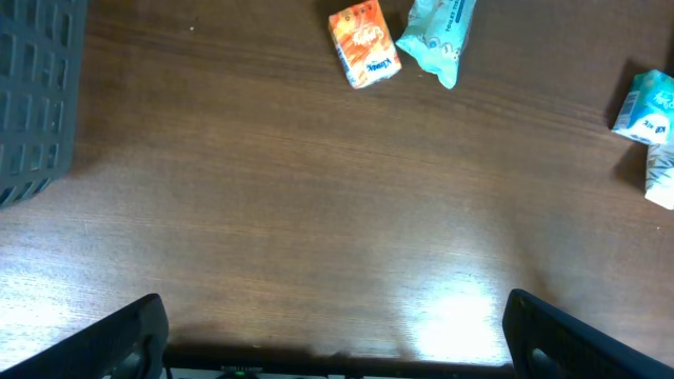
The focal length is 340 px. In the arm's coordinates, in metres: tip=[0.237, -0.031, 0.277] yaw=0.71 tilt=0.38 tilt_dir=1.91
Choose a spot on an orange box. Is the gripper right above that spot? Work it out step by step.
Orange box: at (356, 25)
Where the gripper would land: (298, 194)
Gap right in the picture: about 0.056 m
Gap up in the picture: about 0.174 m
Picture right, in the arm's axes = (cos(yaw), sin(yaw)) = (cos(0.71), sin(0.71)) = (0.758, 0.652)
Picture up, in the arm's axes = (-sin(yaw), cos(yaw)) = (-0.652, 0.758)
Move = gap right * picture right + gap up * picture up = 0.056 * (0.758, 0.652) + 0.174 * (-0.652, 0.758) = (-0.071, 0.168) m
Goal = tip + move = (0.237, -0.031) + (-0.071, 0.168) = (0.166, 0.137) m
Length of the move = sqrt((-0.071)^2 + 0.168^2) = 0.182 m
Lined up (within 0.02 m)? 0.182 >= 0.02, so no
